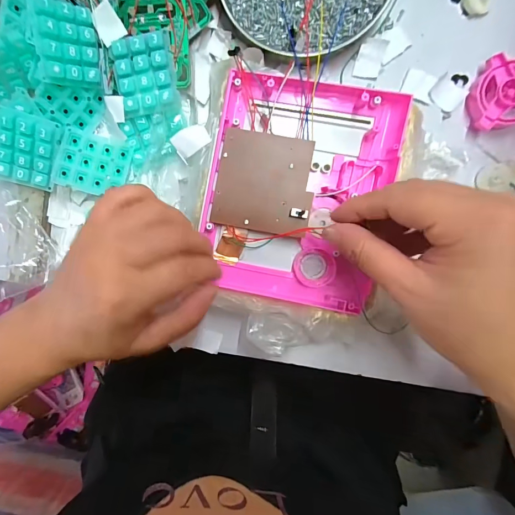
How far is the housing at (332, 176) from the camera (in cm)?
25.5
